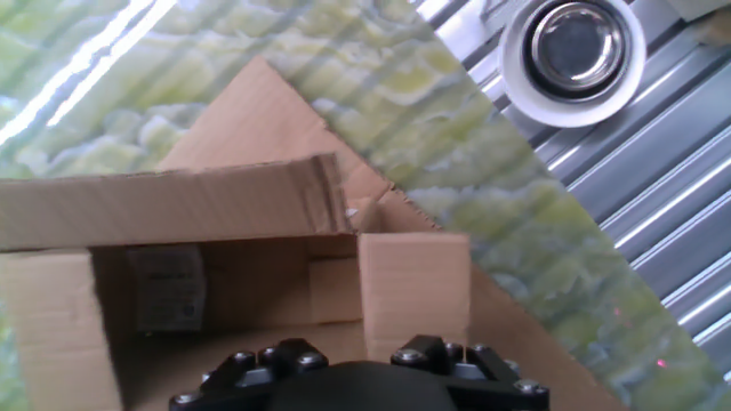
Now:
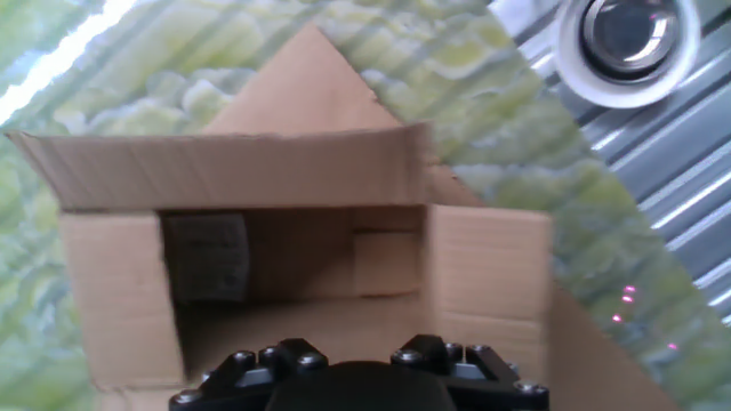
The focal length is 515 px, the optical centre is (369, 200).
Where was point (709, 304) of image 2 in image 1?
[678, 323]
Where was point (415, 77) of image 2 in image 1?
[366, 104]
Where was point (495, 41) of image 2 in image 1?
[443, 66]
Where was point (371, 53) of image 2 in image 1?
[322, 82]
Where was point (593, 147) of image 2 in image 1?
[548, 167]
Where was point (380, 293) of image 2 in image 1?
[339, 322]
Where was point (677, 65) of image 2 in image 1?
[624, 82]
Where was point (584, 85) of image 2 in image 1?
[532, 105]
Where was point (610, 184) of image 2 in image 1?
[567, 203]
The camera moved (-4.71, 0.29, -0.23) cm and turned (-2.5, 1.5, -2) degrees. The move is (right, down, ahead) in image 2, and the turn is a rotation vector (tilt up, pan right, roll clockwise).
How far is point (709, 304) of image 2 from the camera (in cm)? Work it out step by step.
Same point in image 1: (678, 323)
Lens distortion: small
Corrected for the turn = (678, 323) rotated by (2.5, -1.5, 2) degrees = (653, 308)
Parallax in x = 653 - 709 = -56 px
Pixels from centre = 653 - 369 = 284 px
Depth = (focal length × move right - pixels from centre × move ahead) / parallax = (515 × (-4.71) - 284 × (-0.23)) / (-56) = (-2425.65 - (-65.32)) / (-56) = -2360.33 / (-56) = 42.1 cm
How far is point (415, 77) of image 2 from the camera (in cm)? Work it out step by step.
Same point in image 1: (366, 104)
Lens distortion: small
Corrected for the turn = (366, 104) rotated by (2.5, -1.5, 2) degrees = (356, 80)
Parallax in x = 356 - 415 = -59 px
Pixels from centre = 356 - 369 = -13 px
Depth = (focal length × move right - pixels from centre × move ahead) / parallax = (515 × (-4.71) - (-13) × (-0.23)) / (-59) = (-2425.65 - 2.99) / (-59) = -2428.64 / (-59) = 41.2 cm
